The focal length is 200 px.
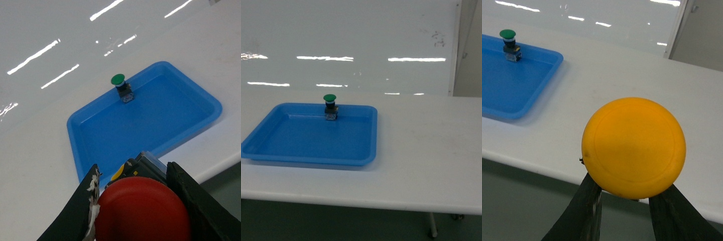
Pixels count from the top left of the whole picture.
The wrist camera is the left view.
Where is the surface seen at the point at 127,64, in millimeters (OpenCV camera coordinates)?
(24, -191, 690)

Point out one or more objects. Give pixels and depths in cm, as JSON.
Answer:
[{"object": "red button", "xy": [142, 211], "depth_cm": 7.3}]

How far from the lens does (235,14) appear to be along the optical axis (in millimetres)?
613

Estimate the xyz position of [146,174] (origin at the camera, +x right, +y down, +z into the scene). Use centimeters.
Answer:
(1.3, 2.8, 10.6)

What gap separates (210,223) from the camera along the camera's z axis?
0.064 m

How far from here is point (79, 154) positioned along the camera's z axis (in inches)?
18.42

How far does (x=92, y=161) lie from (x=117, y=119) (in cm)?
12.9

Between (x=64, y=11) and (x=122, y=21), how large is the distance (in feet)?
0.626

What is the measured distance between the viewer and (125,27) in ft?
2.287

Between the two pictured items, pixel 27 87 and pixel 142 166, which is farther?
pixel 27 87

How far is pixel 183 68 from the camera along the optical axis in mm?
553

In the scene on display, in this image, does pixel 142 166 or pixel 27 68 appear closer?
pixel 142 166

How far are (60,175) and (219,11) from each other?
2.271 feet

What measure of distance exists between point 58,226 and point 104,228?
19mm

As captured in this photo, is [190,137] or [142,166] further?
[190,137]

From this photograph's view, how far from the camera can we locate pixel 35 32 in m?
0.649

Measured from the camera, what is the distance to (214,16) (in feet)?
2.148

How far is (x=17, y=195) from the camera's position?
20.24 inches
